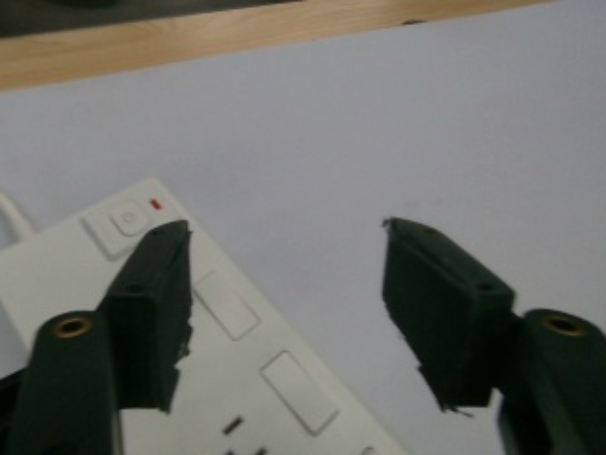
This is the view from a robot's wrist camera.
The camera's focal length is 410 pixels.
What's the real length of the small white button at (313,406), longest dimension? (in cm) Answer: I'd say 2.9 cm.
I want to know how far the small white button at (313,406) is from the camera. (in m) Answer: Its depth is about 0.149 m.
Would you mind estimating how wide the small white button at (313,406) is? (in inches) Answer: It measures about 0.5 in.
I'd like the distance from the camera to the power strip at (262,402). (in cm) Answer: 14.8 cm.
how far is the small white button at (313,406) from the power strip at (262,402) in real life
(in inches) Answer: My estimate is 0.7 in.
